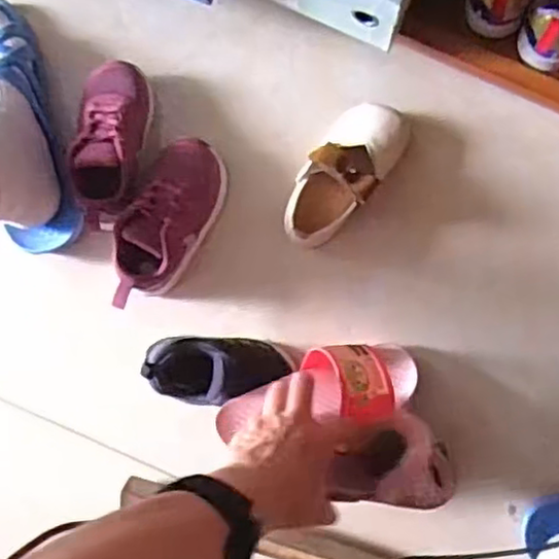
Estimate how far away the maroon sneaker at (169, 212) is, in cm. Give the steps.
Edges: (214, 148), (113, 306)
True size parallel to the image plane ≈ 18.8 cm
Size in pixels = √((214 - 113)² + (306 - 148)²) = 188 px
Focal length ≈ 690 px
Distance from the camera = focal length · true size / size in pixels = 690 · 18.8 / 188 = 69.0 cm
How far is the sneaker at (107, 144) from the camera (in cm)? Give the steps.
Edges: (128, 61), (89, 227)
True size parallel to the image plane ≈ 17.0 cm
Size in pixels = √((128 - 89)² + (227 - 61)²) = 171 px
Distance from the camera = focal length · true size / size in pixels = 690 · 17.0 / 171 = 68.6 cm
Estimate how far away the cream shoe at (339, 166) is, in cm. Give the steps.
Edges: (397, 110), (290, 238)
True size parallel to the image plane ≈ 16.6 cm
Size in pixels = √((397 - 290)² + (238 - 110)²) = 167 px
Distance from the camera = focal length · true size / size in pixels = 690 · 16.6 / 167 = 68.6 cm
